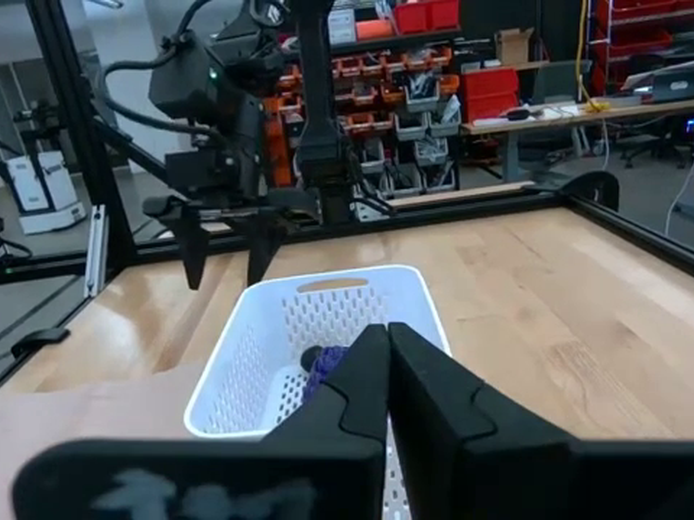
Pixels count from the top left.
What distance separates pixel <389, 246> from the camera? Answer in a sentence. The estimated depth of pixel <389, 246> from the camera is 75.2 centimetres.
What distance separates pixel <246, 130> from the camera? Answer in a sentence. The estimated depth of pixel <246, 130> from the camera is 47.2 centimetres.
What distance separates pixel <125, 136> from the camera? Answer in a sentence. The estimated depth of pixel <125, 136> from the camera is 77.0 centimetres.
